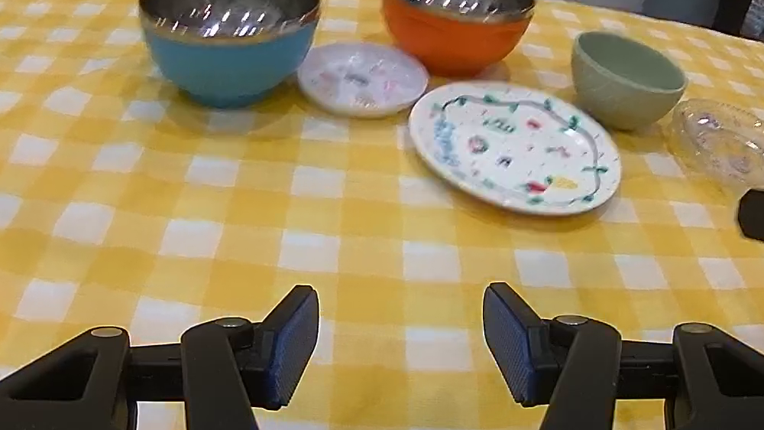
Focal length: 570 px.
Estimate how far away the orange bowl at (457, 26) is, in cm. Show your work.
True span ≈ 11.2 cm
Opposite edges: (382, 13), (529, 22)
Apparent span = √((529 - 382)² + (22 - 13)²) = 147 px
Depth = focal length · true span / apparent span = 570 · 11.2 / 147 = 43.4 cm
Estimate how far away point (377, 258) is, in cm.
29.2
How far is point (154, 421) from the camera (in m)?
0.198
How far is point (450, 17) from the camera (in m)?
0.398
